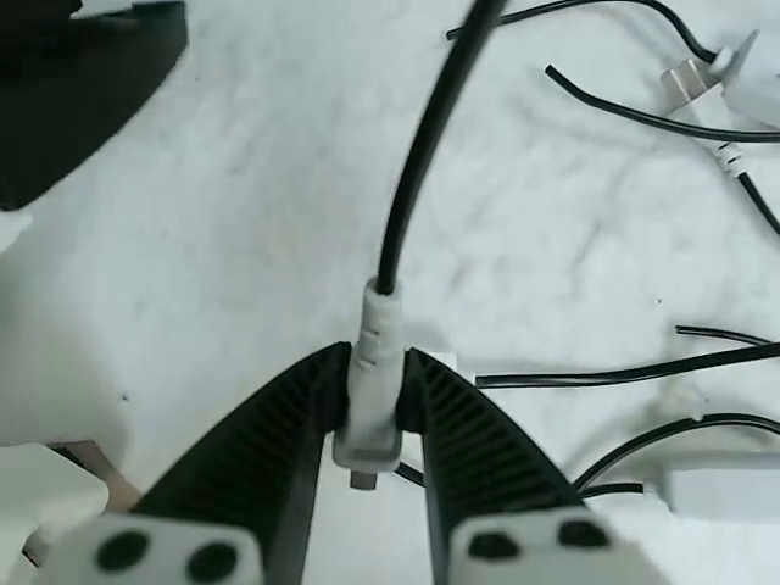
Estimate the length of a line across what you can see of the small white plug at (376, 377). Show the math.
Real size: about 1.2 cm
Edge pixels: (348, 373), (401, 382)
Size in the image = sqrt((401 - 348)^2 + (382 - 373)^2) = 54 px
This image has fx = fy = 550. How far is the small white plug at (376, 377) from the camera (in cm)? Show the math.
Depth = focal length * real size / size in the image = 550 * 1.2 / 54 = 12.2 cm
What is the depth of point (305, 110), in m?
0.26
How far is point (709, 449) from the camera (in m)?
0.22
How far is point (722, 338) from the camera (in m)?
0.22
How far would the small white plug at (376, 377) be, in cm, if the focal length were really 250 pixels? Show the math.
Depth = focal length * real size / size in the image = 250 * 1.2 / 54 = 5.6 cm
